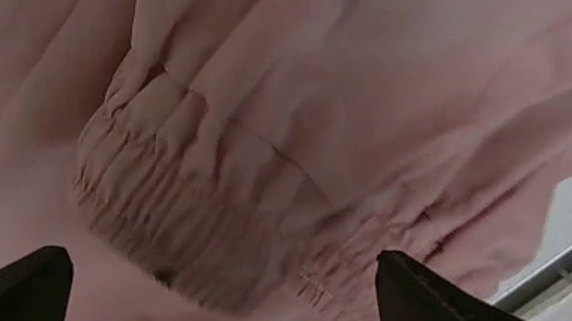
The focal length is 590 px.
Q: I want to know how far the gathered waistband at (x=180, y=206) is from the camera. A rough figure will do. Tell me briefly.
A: Close to 174 millimeters.
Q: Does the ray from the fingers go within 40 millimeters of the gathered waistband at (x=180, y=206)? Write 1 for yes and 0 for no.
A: 1
